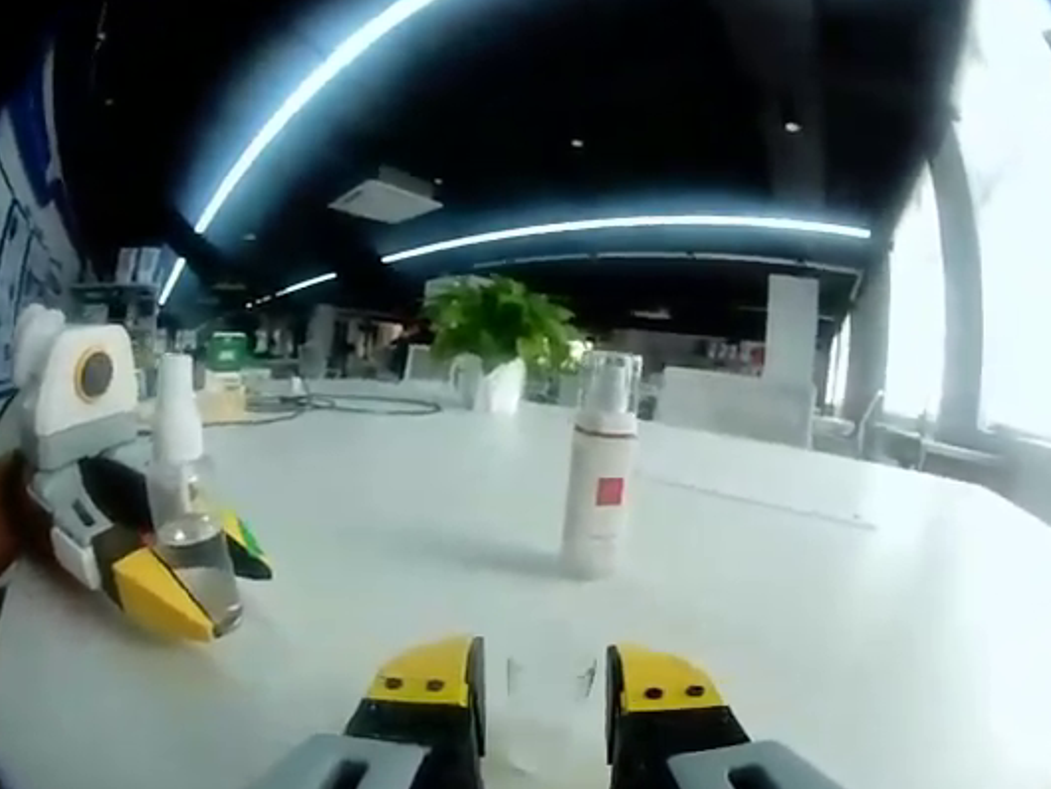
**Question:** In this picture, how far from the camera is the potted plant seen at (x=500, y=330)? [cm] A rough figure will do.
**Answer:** I'd estimate 84 centimetres.

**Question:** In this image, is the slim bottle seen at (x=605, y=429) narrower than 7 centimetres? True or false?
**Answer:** True

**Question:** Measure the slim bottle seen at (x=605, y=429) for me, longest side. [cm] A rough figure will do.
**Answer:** close to 12 centimetres

